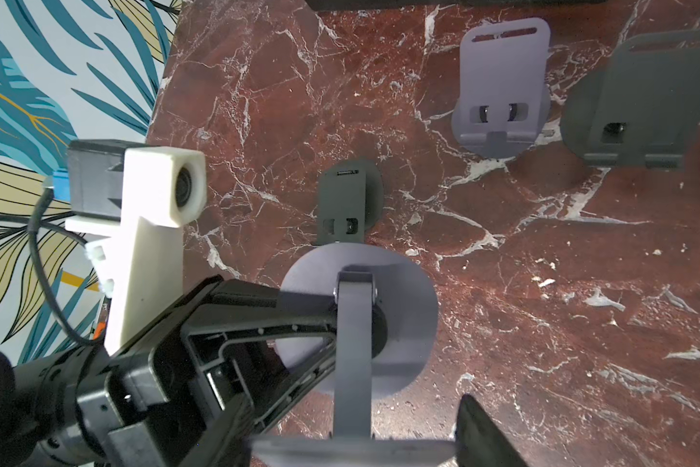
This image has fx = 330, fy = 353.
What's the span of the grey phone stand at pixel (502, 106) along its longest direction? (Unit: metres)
Around 0.115 m.

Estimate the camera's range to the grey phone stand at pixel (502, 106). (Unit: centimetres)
Around 25.9 cm.

